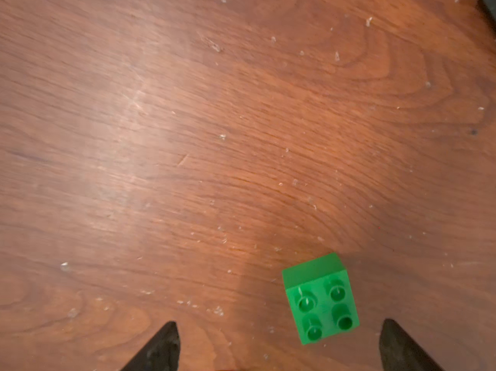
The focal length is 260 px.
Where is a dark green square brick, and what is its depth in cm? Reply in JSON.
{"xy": [315, 282], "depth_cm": 12.4}
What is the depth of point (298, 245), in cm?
14.1
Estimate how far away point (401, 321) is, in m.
0.158
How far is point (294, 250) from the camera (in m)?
0.141
